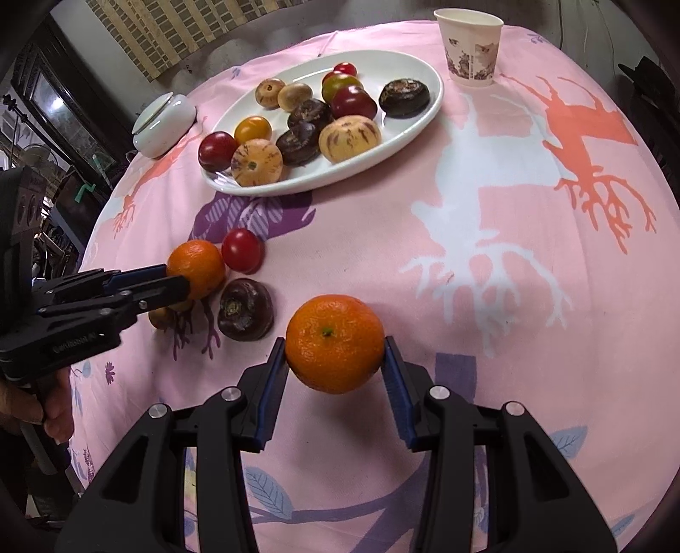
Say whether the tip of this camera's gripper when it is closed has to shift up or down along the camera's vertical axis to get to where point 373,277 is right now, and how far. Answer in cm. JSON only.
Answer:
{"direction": "up", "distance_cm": 3.7}

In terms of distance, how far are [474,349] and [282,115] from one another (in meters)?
0.305

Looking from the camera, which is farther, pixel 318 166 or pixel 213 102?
pixel 213 102

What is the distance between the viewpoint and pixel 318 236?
0.602ft

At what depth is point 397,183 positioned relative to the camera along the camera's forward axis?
0.588 feet

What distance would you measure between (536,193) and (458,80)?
17.1 centimetres

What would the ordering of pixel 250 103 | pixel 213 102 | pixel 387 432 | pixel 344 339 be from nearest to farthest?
pixel 344 339
pixel 387 432
pixel 250 103
pixel 213 102

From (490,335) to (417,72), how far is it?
0.256 meters

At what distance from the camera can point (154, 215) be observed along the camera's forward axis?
0.930 feet

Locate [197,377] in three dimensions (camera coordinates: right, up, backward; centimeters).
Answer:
(-11.0, -7.8, -17.4)

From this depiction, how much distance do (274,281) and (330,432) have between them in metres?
0.108

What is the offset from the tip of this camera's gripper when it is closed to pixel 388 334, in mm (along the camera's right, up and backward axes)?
(28, 5, -15)

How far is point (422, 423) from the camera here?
67mm

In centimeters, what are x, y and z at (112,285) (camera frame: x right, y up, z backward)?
(-16.2, -0.5, -13.7)

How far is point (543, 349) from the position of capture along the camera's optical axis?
0.108 metres

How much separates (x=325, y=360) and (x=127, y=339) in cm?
26.5

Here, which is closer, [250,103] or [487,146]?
[487,146]

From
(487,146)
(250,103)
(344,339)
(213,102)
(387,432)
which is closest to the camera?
(344,339)

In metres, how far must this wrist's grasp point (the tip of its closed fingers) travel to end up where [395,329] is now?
0.036

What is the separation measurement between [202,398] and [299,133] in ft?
0.746

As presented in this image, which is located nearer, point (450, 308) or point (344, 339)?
point (344, 339)

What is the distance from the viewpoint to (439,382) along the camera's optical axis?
126 millimetres

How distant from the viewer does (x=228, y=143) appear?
0.202 m

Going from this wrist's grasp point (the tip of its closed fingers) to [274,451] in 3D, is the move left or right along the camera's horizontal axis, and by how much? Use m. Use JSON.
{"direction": "left", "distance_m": 0.041}

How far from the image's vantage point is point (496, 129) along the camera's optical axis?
16.4cm

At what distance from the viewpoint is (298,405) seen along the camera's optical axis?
0.472 feet

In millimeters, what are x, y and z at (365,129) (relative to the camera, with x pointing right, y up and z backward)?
(19, 103, -159)
